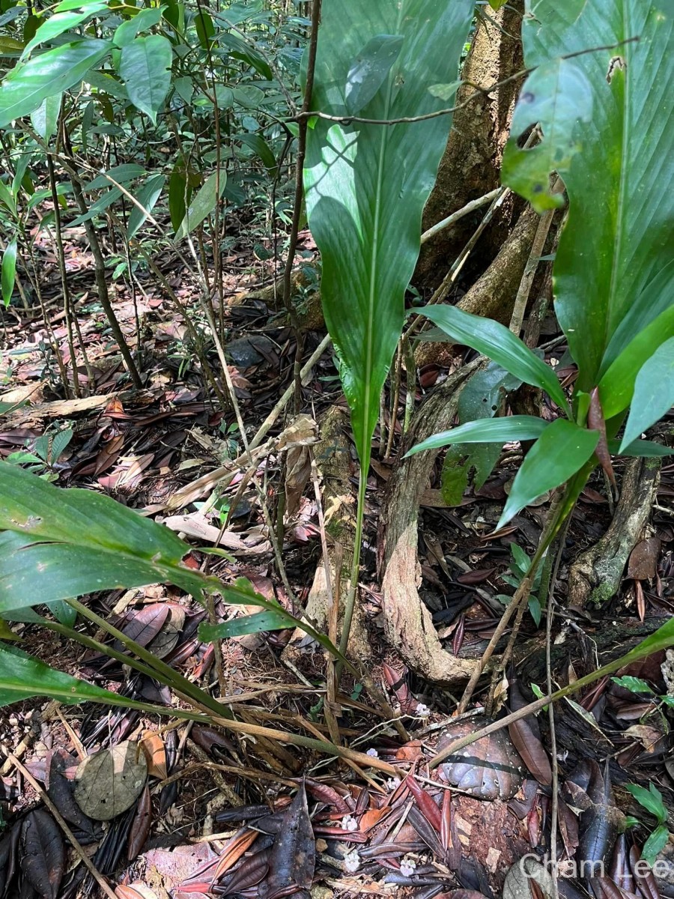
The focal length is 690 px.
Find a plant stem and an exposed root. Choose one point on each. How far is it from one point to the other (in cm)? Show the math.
Plant stem: pixel (156, 664), depth ≈ 64.6 cm
Exposed root: pixel (403, 547), depth ≈ 90.2 cm
Offset in the image plane ≈ 26.8 cm
Depth offset = 90.2 - 64.6 = 25.6 cm
Straight-line distance = √(offset in the image plane² + depth offset²) = √(26.8² + 25.6²) = 37.1 cm
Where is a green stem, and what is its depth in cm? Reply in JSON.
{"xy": [355, 565], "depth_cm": 71.0}
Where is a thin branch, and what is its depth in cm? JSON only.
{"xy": [453, 108], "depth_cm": 58.7}
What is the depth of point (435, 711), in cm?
80.8
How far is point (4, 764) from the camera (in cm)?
77.8
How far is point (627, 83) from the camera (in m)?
0.580
